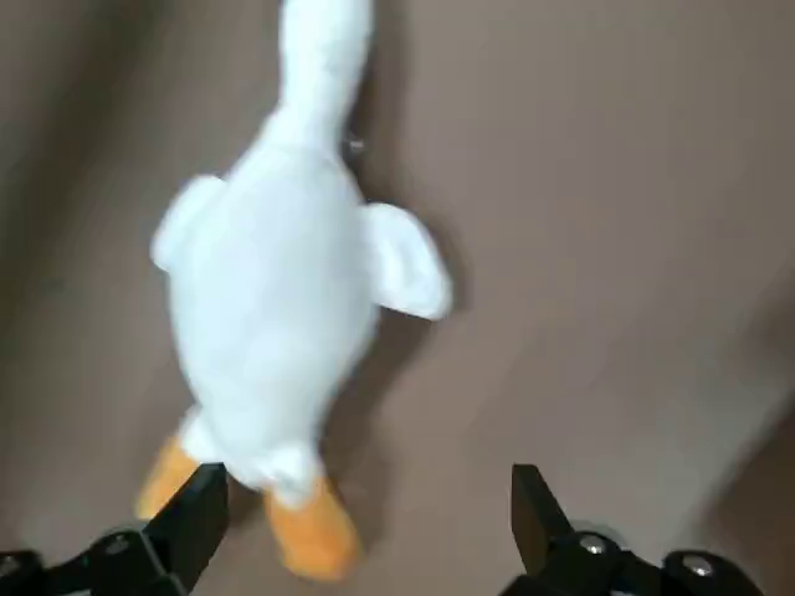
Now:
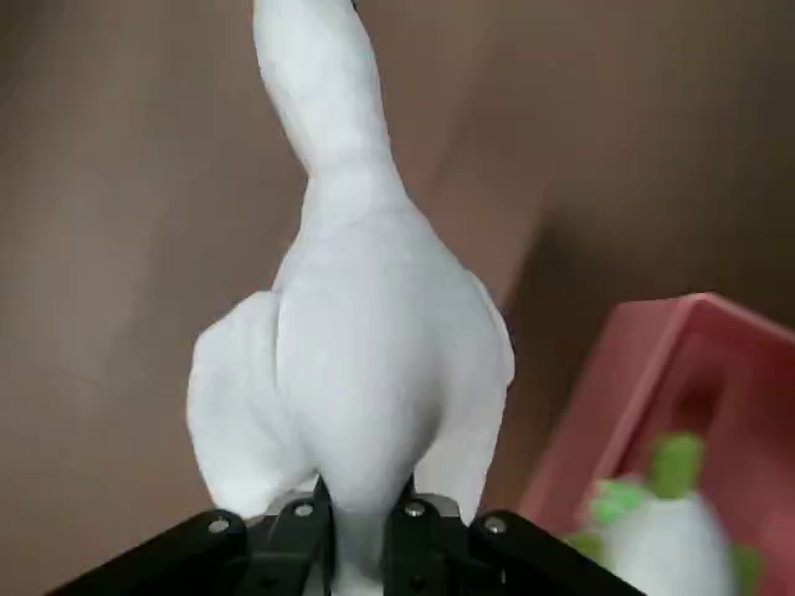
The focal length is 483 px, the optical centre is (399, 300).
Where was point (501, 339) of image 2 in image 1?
moved
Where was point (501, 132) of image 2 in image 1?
out of view
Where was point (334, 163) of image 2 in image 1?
moved
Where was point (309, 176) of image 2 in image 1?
moved
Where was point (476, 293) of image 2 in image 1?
moved
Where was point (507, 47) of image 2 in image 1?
out of view
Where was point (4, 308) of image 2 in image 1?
[253, 109]
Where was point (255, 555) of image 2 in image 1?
on the gripper
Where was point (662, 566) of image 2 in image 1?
out of view
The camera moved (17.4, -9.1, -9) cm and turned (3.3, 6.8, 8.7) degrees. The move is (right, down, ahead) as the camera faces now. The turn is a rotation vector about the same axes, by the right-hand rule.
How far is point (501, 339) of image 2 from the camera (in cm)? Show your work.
Same point in image 1: it moved, so can't triangulate
Estimated depth: about 15.7 cm
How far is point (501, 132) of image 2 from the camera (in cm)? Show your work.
Same point in image 1: out of view, so can't triangulate
Estimated depth: about 38.8 cm
